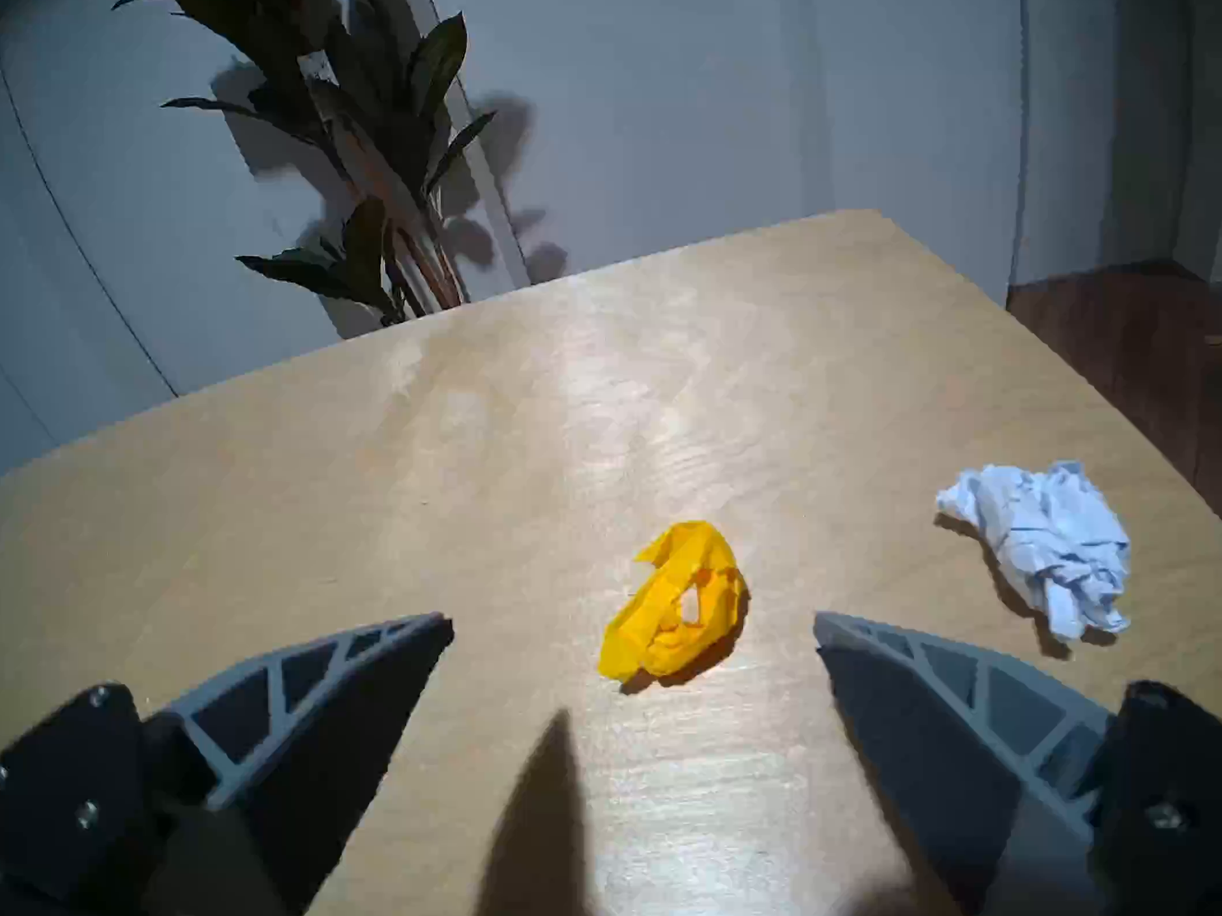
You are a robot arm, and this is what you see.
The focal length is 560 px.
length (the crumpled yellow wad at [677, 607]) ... 45mm
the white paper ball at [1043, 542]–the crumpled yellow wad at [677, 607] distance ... 94mm
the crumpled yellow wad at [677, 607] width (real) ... 31mm
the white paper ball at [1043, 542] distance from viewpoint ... 129mm
